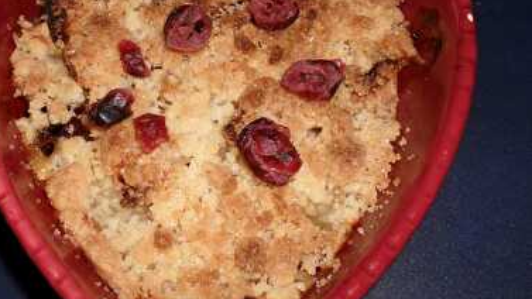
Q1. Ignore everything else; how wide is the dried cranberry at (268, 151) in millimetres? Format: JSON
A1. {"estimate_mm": 11}

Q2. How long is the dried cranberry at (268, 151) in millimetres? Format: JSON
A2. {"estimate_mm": 16}

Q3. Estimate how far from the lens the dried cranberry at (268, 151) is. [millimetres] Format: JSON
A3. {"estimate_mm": 246}

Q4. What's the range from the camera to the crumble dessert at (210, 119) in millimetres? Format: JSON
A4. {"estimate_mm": 256}

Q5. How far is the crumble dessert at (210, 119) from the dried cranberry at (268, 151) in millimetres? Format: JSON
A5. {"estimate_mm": 18}

